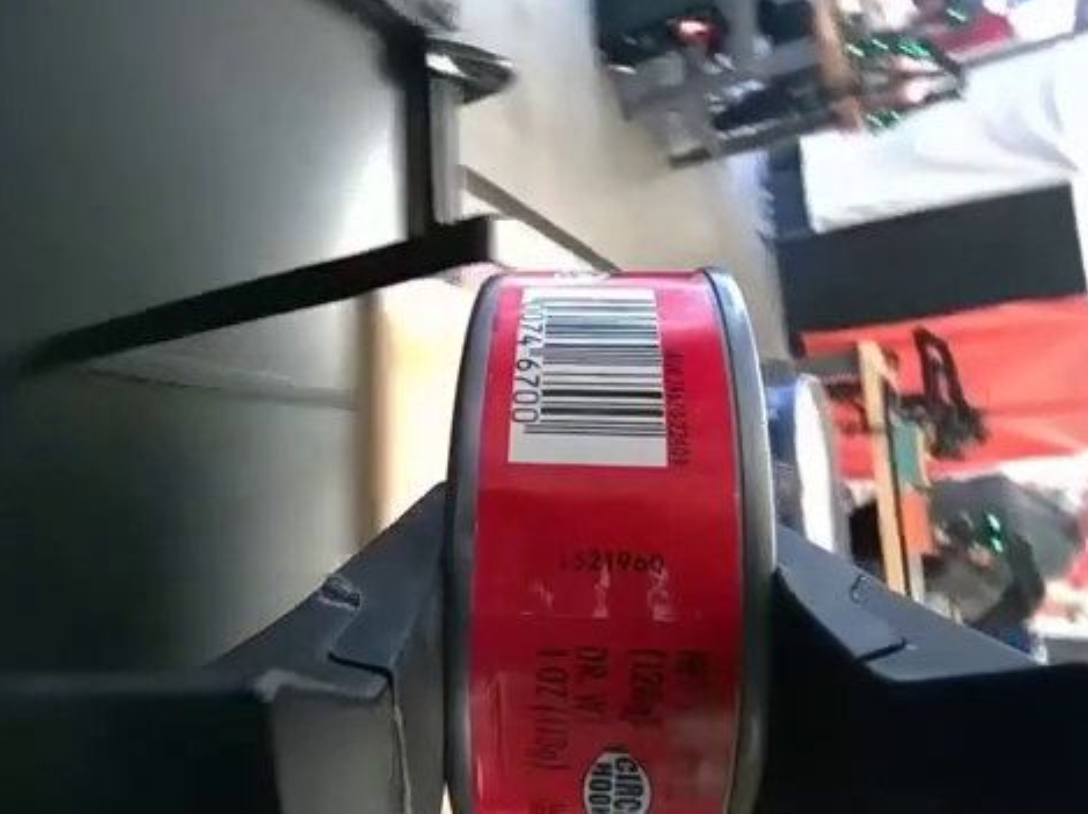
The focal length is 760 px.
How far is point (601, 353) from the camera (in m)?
0.09
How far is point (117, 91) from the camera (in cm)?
28.4
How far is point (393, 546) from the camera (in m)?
0.08
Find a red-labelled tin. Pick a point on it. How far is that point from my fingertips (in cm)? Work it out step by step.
Where the fingertips would meet: pixel (587, 526), depth ≈ 10.9 cm
Red-labelled tin: pixel (613, 539), depth ≈ 7.7 cm
Forward = object depth - fingertip depth = 7.7 - 10.9 = -3.2 cm
Right of the fingertips ≈ 0.0 cm
Down from the fingertips ≈ -0.4 cm
Total distance = √(forward² + right² + down²) = √((-3.2)² + 0.0² + (-0.4)²) = 3.2 cm
